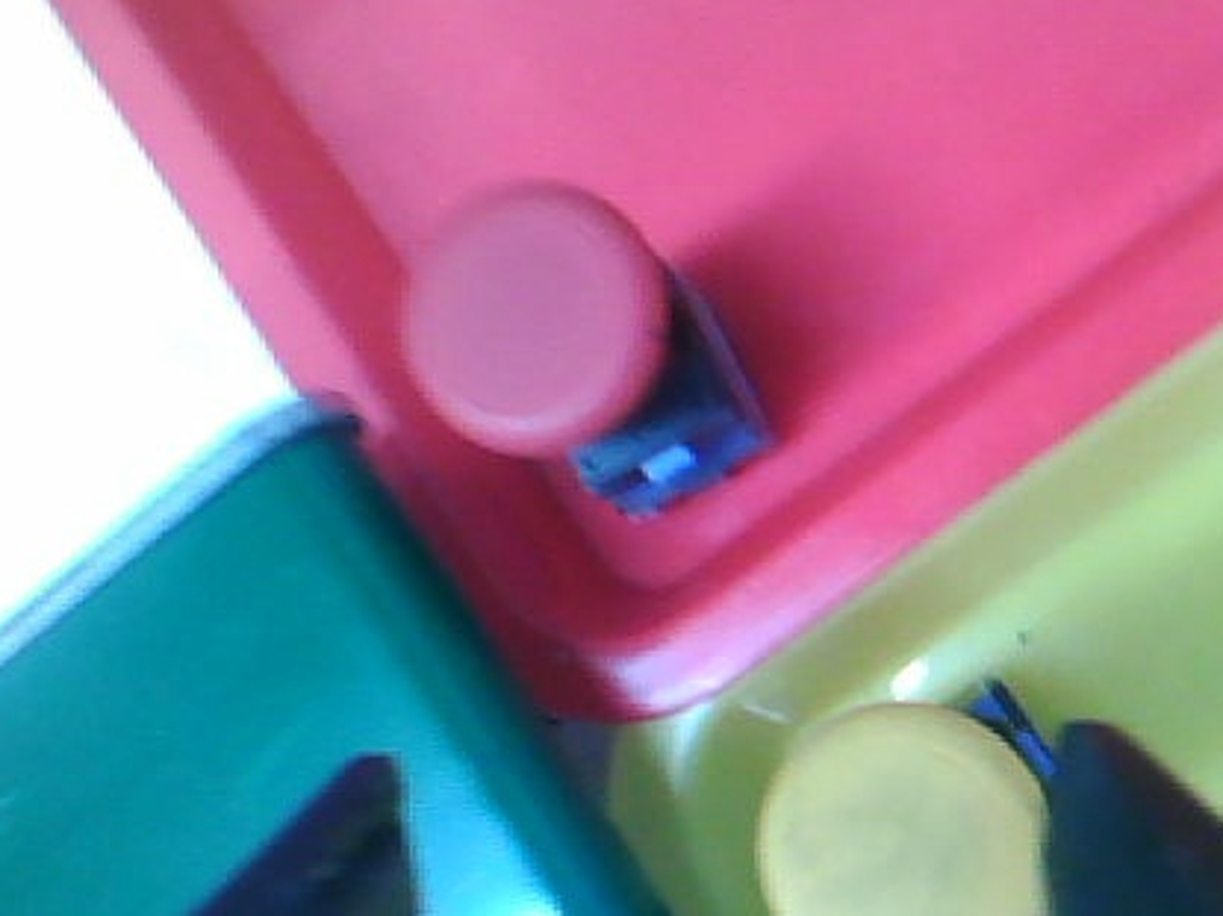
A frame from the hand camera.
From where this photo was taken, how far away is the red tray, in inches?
It's roughly 10.5 in from the lens.

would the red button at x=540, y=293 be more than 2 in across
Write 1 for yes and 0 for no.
0

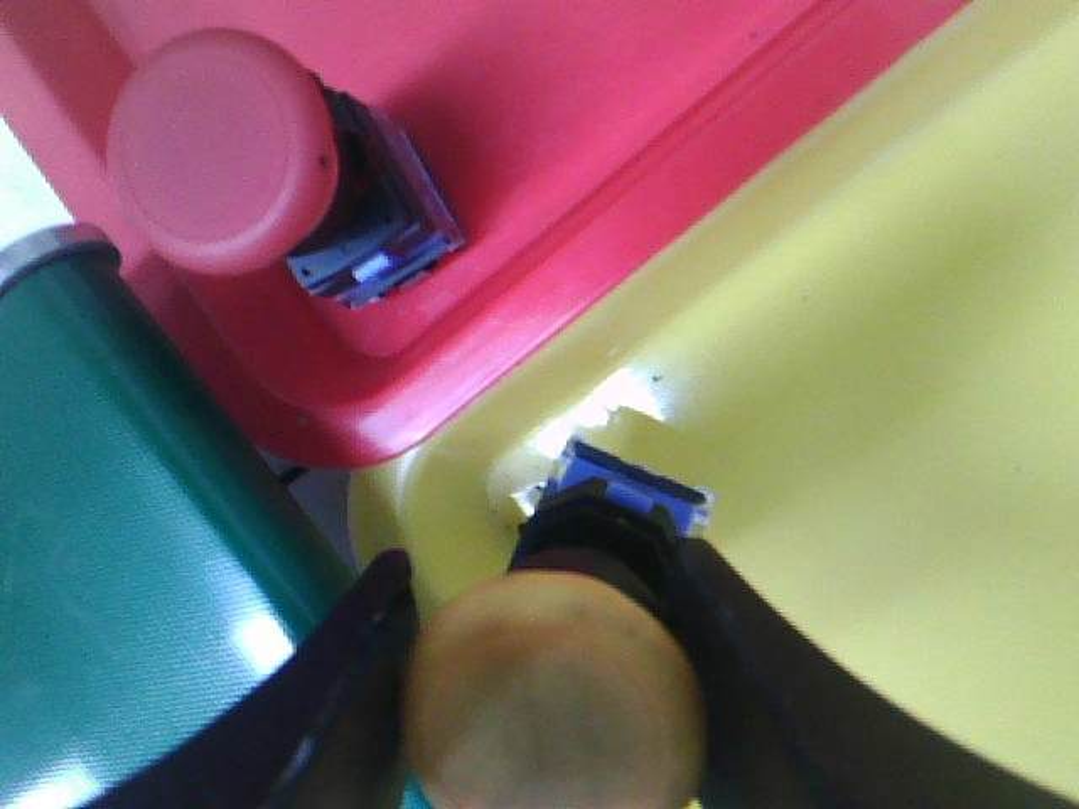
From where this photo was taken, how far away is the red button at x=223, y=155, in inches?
It's roughly 5.2 in from the lens.

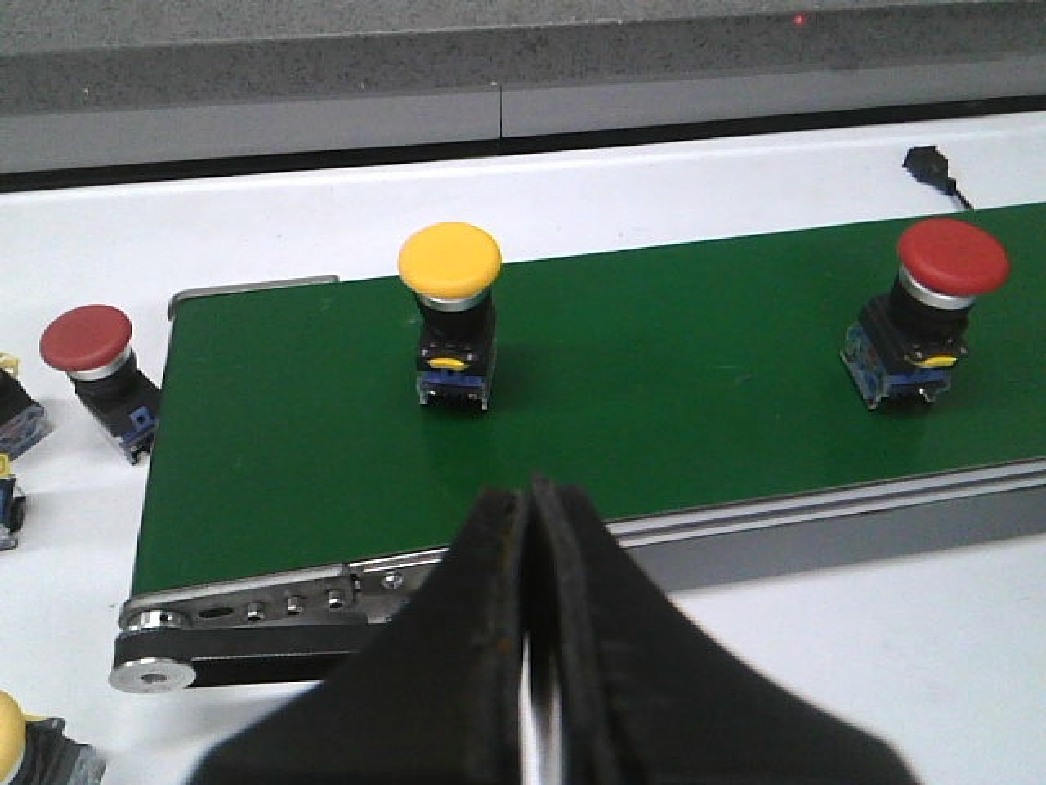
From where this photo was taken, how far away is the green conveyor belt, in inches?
It's roughly 13.9 in from the lens.

